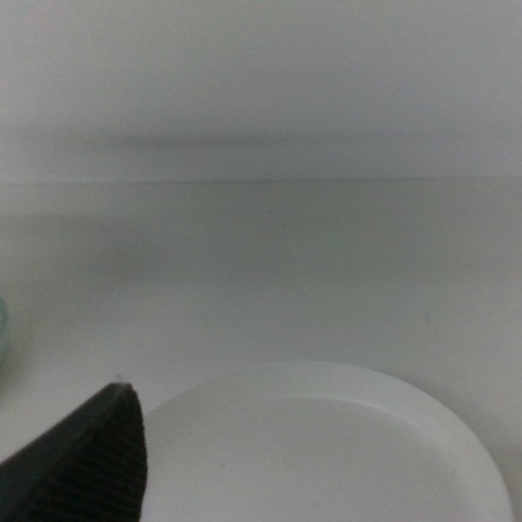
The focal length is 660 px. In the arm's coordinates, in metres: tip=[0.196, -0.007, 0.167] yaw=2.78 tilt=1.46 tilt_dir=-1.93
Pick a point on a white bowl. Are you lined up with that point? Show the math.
White bowl: pixel (325, 443)
Spot straight below the gripper: below the image
Gap right in the image ≈ -0.003 m
Gap up in the image ≈ 0.163 m
Image right, in the arm's axes = (cos(yaw), sin(yaw)) = (cos(2.78), sin(2.78)) = (-0.935, 0.354)
Image up, in the arm's axes = (-sin(yaw), cos(yaw)) = (-0.354, -0.935)
Move = gap right × image right + gap up × image up = -0.003 × (-0.935, 0.354) + 0.163 × (-0.354, -0.935) = (-0.055, -0.153) m
New position = tip + move = (0.196, -0.007) + (-0.055, -0.153) = (0.141, -0.160) m
Distance to move = √((-0.055)² + (-0.153)²) = 0.163 m
Lined up (within 0.02 m)? 0.163 ≥ 0.02, so no
